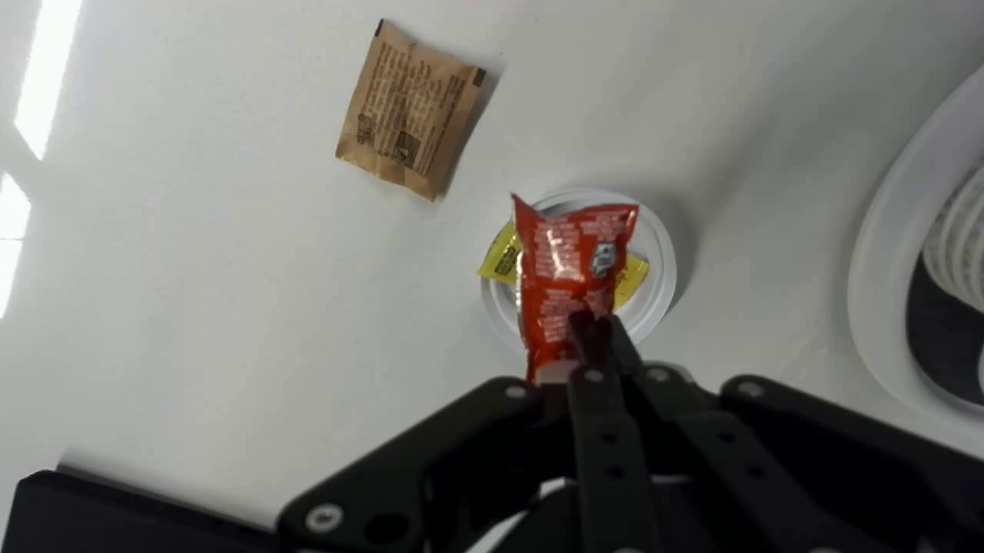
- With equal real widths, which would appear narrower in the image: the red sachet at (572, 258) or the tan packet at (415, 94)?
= the tan packet
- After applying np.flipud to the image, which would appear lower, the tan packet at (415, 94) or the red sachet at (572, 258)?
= the tan packet
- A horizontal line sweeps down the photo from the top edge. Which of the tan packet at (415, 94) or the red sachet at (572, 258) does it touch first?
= the tan packet
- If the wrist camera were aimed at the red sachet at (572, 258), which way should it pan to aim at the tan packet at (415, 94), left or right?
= left
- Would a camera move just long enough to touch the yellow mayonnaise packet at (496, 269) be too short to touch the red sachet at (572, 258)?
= no
